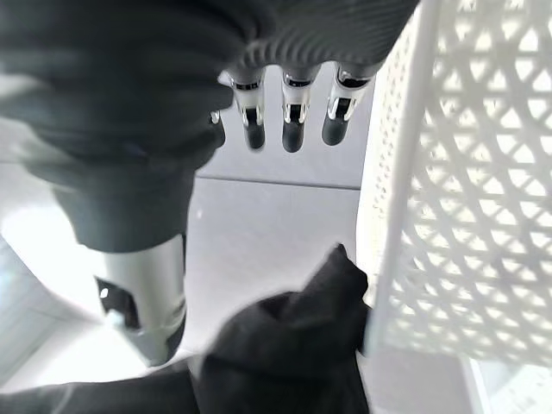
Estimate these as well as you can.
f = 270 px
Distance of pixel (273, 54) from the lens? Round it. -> About 8 cm
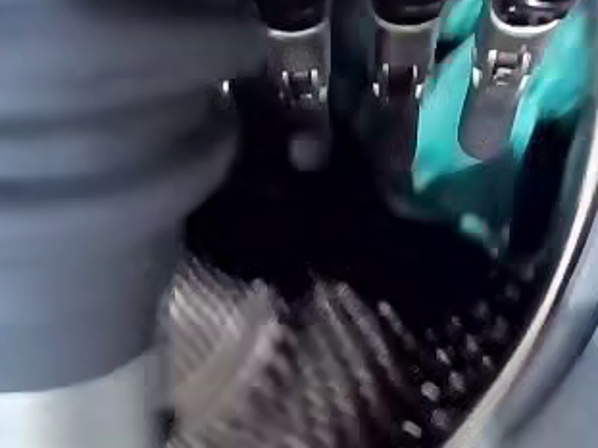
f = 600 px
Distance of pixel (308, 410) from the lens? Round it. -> About 14 cm
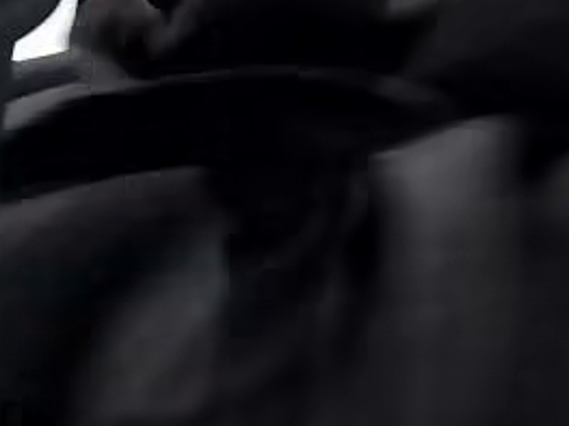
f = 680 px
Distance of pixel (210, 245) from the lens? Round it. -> About 11 cm
